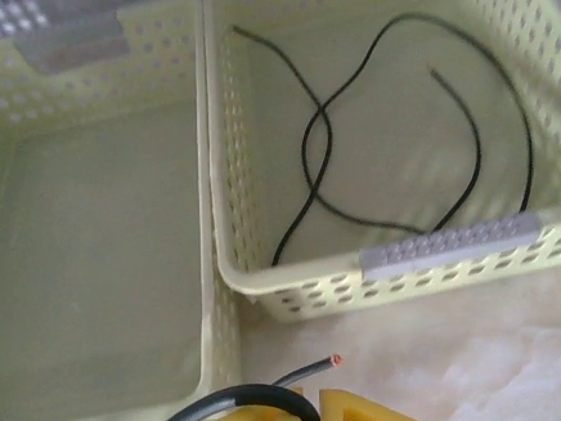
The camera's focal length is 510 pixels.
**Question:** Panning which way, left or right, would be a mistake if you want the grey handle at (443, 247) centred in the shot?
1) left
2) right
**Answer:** 1

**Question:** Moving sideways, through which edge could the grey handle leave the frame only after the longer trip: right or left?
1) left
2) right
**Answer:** 1

